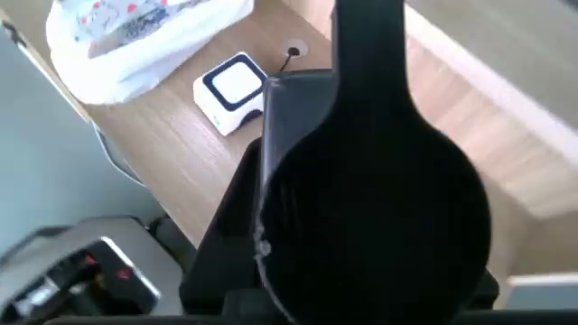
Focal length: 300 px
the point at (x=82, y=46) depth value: 0.434 meters
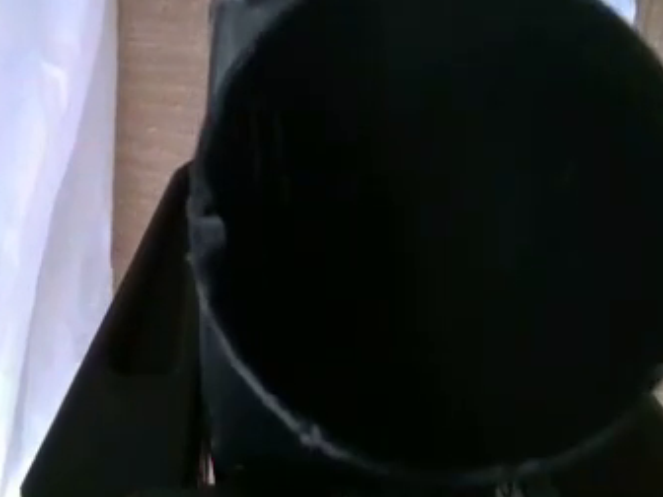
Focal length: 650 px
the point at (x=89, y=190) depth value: 0.235 meters
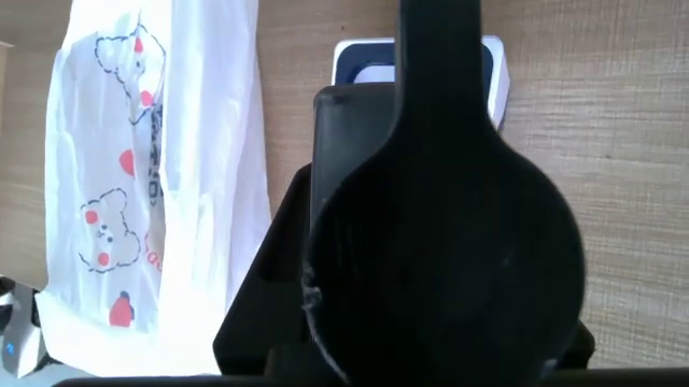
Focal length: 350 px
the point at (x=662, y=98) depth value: 0.193 meters
